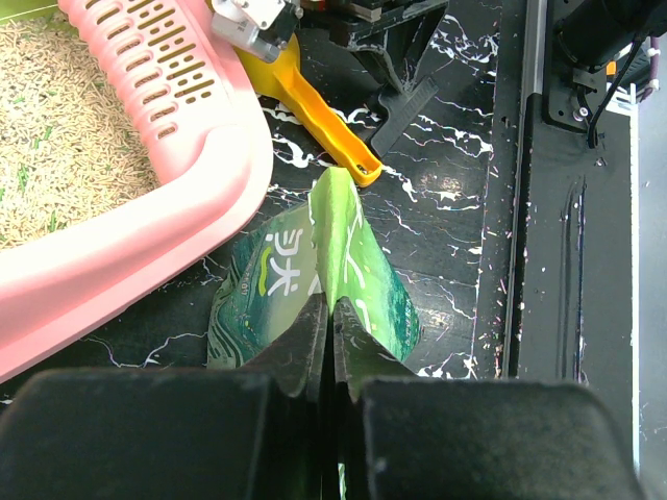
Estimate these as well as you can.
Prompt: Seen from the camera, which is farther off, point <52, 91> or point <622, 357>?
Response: Point <622, 357>

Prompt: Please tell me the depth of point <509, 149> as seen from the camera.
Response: 17 in

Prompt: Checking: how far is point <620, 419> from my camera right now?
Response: 14 in

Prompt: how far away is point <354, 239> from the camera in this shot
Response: 7 in

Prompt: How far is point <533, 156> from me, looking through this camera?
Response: 16 in

